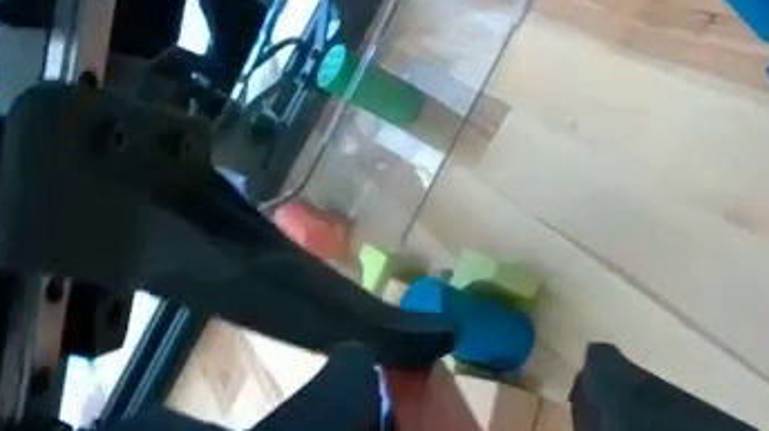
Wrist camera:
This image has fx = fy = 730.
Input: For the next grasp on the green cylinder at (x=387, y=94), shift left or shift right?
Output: left
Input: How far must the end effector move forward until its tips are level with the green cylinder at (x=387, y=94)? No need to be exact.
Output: 36 cm in the pointing direction.
